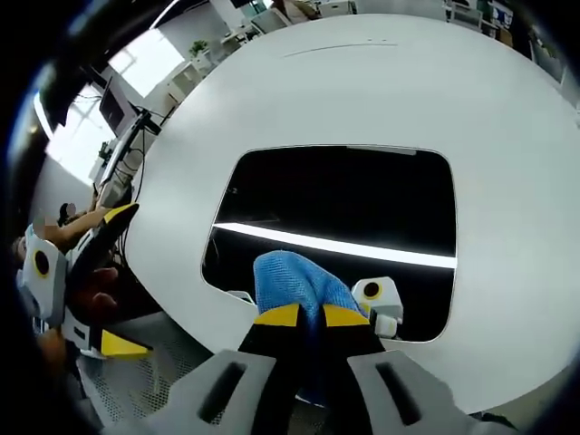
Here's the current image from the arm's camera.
Along the viewing direction, how far away is the blue cleaning cloth @ (294, 283)? Tell me briefly.
Answer:
The blue cleaning cloth @ (294, 283) sits 106 mm from the camera.
How far away does the point at (333, 58) sit from the point where this was shot? Use a full sentence.
Answer:
In camera coordinates, the point at (333, 58) has a depth of 265 mm.
Which is the more distant of the point at (346, 61) and the point at (456, 164)? Use a full sentence.
Answer:
Between the point at (346, 61) and the point at (456, 164), the one lying at greater depth is the point at (346, 61).
how far away is the point at (213, 312) from the camera in this shot
Use a full sentence.
Answer:
The camera is separated from the point at (213, 312) by 161 mm.
Tell me if the point at (166, 289) is farther away than the point at (292, 254).
Answer:
yes
